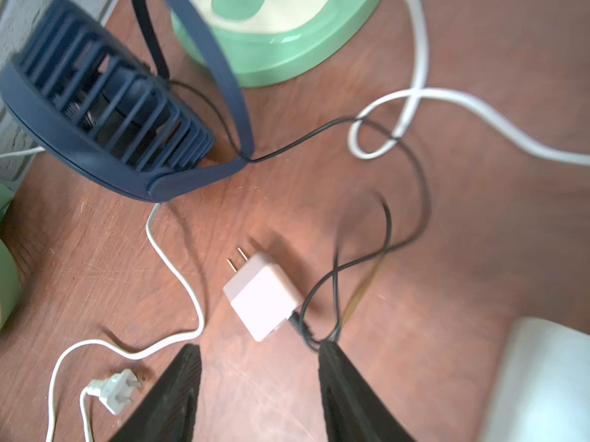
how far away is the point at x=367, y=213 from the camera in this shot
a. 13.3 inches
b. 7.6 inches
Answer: b.
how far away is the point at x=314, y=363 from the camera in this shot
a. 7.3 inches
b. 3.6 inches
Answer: a.
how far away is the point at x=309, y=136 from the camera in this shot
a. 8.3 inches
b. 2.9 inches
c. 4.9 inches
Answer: a.
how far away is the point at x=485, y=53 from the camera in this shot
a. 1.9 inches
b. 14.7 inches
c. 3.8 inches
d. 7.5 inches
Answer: d.
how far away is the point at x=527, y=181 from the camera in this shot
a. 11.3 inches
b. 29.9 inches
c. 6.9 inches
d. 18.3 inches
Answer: c.
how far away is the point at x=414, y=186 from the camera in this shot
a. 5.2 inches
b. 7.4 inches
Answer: b.
